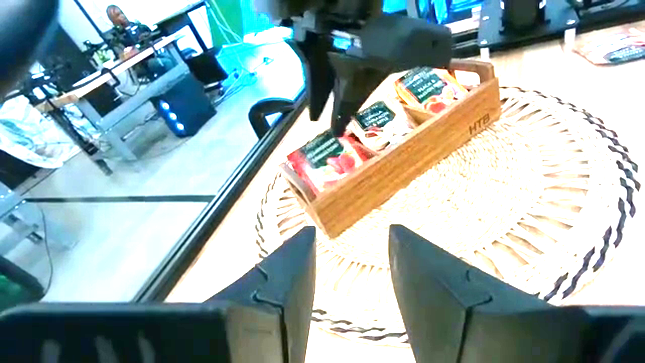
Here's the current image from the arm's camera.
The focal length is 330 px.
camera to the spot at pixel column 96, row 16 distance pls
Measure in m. About 3.32 m from the camera.
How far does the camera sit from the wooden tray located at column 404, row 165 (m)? Roughly 0.33 m.
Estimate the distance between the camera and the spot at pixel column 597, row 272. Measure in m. About 0.21 m from the camera.
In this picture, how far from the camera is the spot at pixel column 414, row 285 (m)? The depth is 0.08 m.
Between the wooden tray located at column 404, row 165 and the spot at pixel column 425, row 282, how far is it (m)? ~0.27 m
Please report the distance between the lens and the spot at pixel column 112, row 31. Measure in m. Looks like 3.30 m.
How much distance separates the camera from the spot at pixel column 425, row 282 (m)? Roughly 0.08 m.
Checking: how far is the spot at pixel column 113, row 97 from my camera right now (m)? I'd say 3.05 m.
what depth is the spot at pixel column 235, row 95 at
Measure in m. Maybe 3.76 m.
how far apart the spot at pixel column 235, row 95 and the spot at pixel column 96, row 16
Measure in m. ~1.55 m
